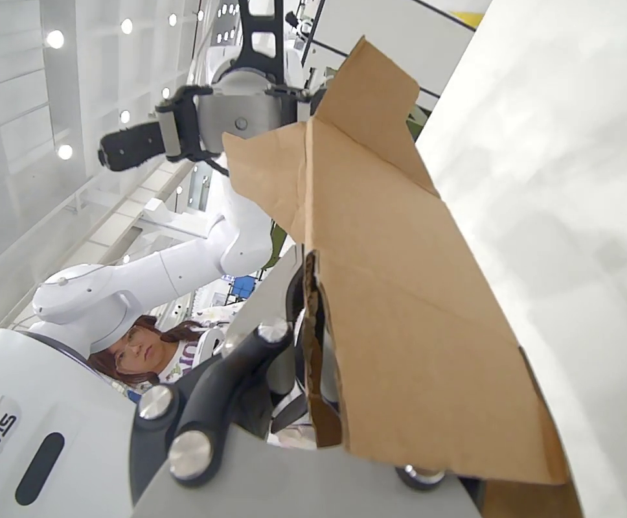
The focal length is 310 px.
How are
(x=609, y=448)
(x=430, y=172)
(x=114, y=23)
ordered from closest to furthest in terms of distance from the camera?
(x=609, y=448), (x=430, y=172), (x=114, y=23)

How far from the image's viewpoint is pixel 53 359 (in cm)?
38.2

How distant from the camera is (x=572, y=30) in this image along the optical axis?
261 millimetres

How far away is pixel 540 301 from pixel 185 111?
0.31 metres

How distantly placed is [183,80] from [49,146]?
3.20 m

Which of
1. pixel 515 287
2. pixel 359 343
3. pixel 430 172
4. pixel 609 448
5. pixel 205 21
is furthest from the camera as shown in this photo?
pixel 205 21

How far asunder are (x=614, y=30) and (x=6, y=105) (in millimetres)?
5590

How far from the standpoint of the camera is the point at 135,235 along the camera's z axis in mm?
5549

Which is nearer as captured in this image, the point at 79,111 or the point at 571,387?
the point at 571,387

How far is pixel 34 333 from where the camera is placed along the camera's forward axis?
41.8 centimetres

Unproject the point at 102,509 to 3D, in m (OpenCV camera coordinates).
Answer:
(-0.231, 0.274, 0.332)

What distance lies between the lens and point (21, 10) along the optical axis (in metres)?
3.29

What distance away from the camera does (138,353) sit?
2.955ft

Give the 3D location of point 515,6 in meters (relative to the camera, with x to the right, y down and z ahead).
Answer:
(0.260, -0.325, 0.348)

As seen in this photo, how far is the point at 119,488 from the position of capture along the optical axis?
35.4cm

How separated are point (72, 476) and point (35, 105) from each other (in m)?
5.54

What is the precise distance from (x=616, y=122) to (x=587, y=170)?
0.04 meters

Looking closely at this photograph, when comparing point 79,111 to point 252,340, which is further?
point 79,111

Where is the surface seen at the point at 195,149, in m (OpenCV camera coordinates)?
(-0.081, -0.075, 0.207)

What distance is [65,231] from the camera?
4.79m

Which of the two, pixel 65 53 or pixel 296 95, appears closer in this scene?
pixel 296 95

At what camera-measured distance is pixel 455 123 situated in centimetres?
43.9

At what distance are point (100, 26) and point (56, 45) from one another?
2.298 feet
